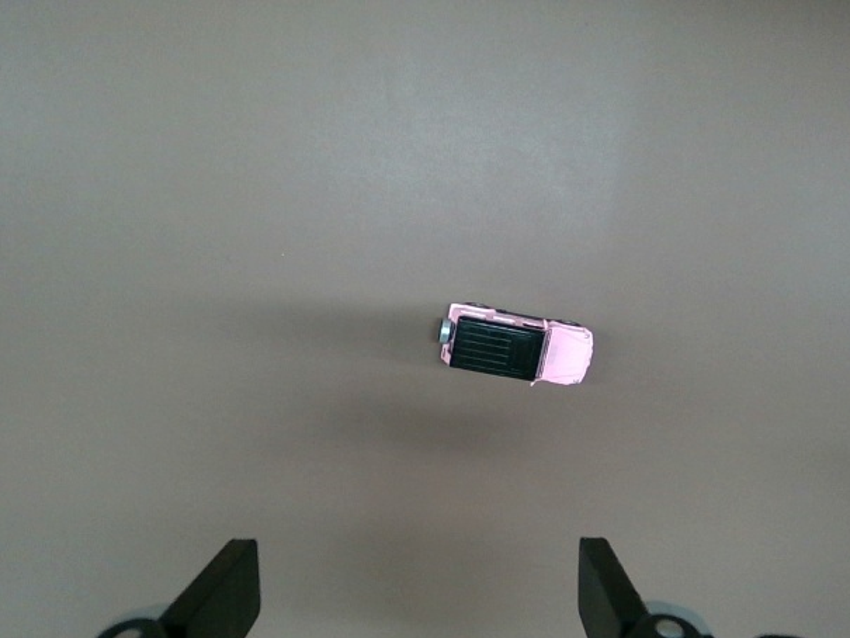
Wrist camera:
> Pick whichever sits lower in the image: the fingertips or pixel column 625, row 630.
pixel column 625, row 630
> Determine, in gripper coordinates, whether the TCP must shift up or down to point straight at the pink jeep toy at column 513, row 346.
up
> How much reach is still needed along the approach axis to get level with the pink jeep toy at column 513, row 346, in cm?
26.9 cm
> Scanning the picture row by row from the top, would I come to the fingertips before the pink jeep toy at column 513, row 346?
no
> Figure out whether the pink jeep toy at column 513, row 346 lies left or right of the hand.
right
